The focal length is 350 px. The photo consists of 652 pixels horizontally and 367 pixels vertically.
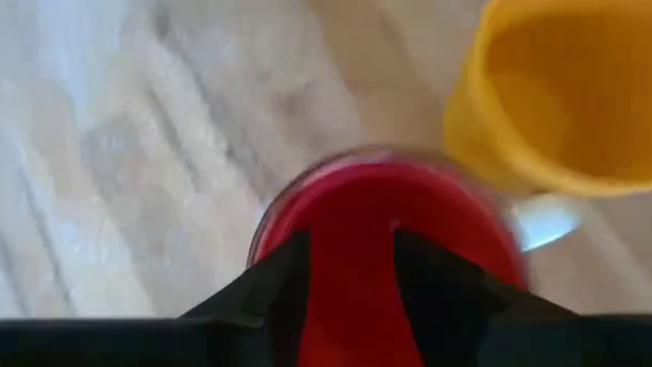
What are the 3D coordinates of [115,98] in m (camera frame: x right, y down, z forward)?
(-0.146, -0.059, 0.238)

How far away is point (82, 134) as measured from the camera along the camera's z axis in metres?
0.238

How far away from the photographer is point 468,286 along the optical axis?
0.223 feet

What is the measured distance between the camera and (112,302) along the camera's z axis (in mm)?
223

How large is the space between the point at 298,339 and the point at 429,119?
6.51 inches

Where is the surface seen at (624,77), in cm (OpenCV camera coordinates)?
(13.0, -4.6, 14.9)

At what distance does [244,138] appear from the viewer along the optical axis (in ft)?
0.736

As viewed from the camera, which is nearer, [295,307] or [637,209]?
[295,307]

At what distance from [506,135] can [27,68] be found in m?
0.315

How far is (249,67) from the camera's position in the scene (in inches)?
9.01

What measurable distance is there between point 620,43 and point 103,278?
306 mm

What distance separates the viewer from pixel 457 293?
0.221ft

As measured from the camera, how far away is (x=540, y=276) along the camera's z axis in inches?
7.70

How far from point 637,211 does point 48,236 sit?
36.8cm

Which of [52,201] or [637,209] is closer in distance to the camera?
[637,209]

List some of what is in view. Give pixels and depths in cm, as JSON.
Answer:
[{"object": "red mug", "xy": [384, 249], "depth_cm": 11.6}]

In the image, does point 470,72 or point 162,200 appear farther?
point 162,200

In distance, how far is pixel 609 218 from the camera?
19.5 centimetres
